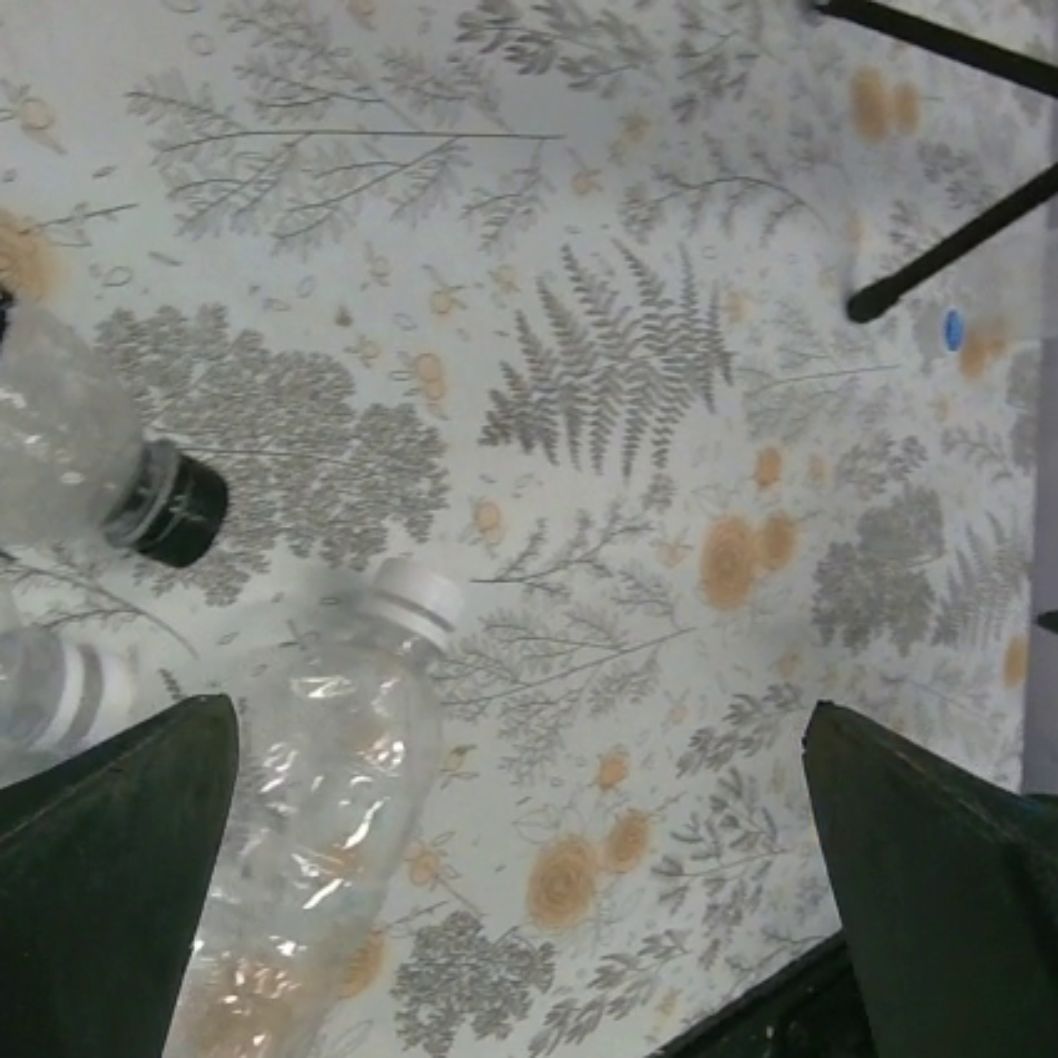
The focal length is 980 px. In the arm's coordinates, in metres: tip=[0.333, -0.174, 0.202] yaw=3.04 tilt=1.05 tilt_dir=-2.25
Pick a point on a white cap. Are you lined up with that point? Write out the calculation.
White cap: pixel (409, 596)
Going straight down, the gripper lands at: (97, 636)
Offset right in the picture ≈ 0.077 m
Offset up in the picture ≈ 0.011 m
Picture right, in the arm's axes = (cos(yaw), sin(yaw)) = (cos(3.04), sin(3.04)) = (-0.995, 0.101)
Picture up, in the arm's axes = (-sin(yaw), cos(yaw)) = (-0.101, -0.995)
Move = offset right · picture right + offset up · picture up = 0.077 · (-0.995, 0.101) + 0.011 · (-0.101, -0.995) = (-0.078, -0.003) m
Target = tip + move = (0.333, -0.174) + (-0.078, -0.003) = (0.255, -0.177) m
Distance to move = √((-0.078)² + (-0.003)²) = 0.078 m
Lined up (within 0.02 m)? 0.078 ≥ 0.02, so no
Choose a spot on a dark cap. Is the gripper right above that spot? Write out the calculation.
Dark cap: pixel (182, 529)
Going straight down, the gripper lands at: (97, 636)
Offset right in the picture ≈ 0.010 m
Offset up in the picture ≈ 0.030 m
Picture right, in the arm's axes = (cos(yaw), sin(yaw)) = (cos(3.04), sin(3.04)) = (-0.995, 0.101)
Picture up, in the arm's axes = (-sin(yaw), cos(yaw)) = (-0.101, -0.995)
Move = offset right · picture right + offset up · picture up = 0.010 · (-0.995, 0.101) + 0.030 · (-0.101, -0.995) = (-0.013, -0.029) m
Target = tip + move = (0.333, -0.174) + (-0.013, -0.029) = (0.320, -0.203) m
Distance to move = √((-0.013)² + (-0.029)²) = 0.032 m
Lined up (within 0.02 m)? 0.032 ≥ 0.02, so no
